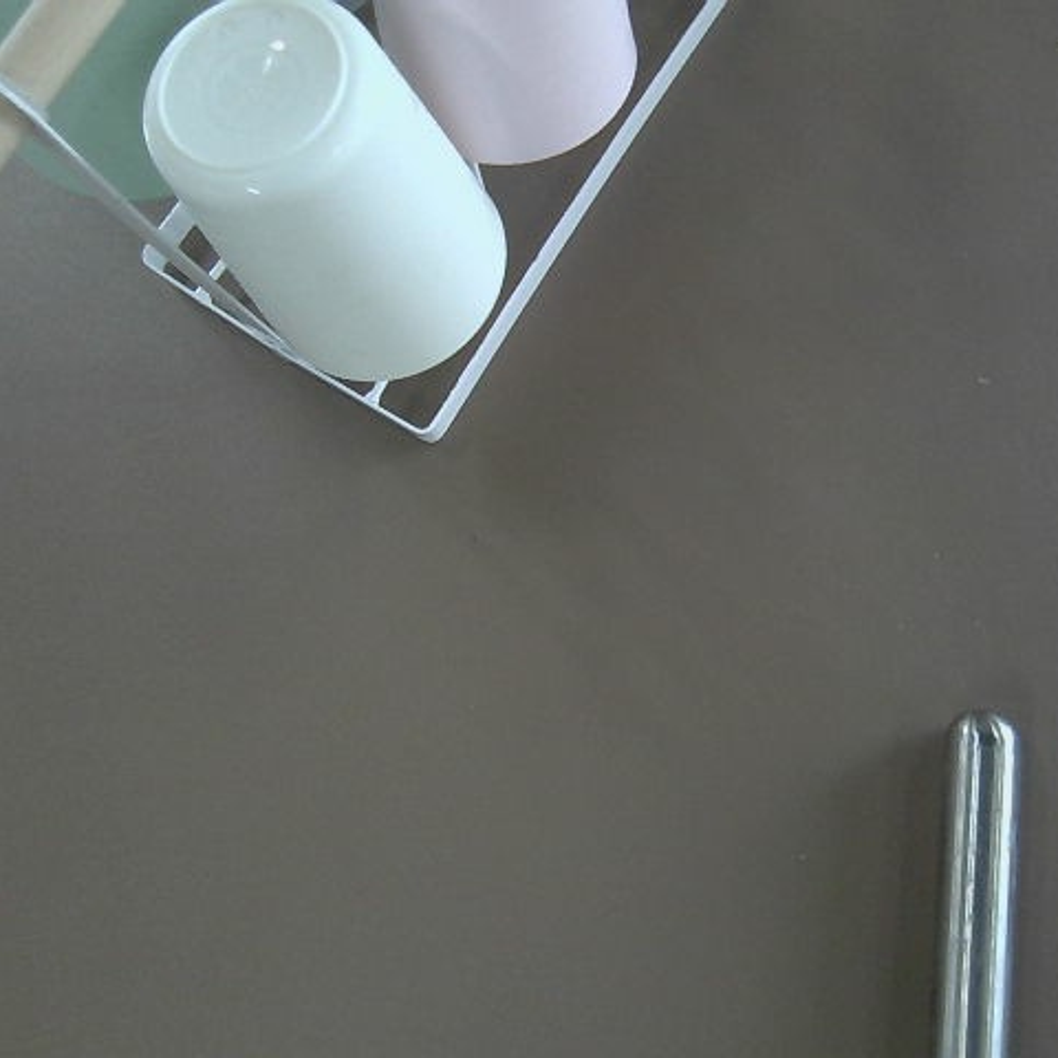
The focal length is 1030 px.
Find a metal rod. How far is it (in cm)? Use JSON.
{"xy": [981, 794], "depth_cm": 33.7}
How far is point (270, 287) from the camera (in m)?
0.258
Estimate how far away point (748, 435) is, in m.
0.376
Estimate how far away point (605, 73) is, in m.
0.293
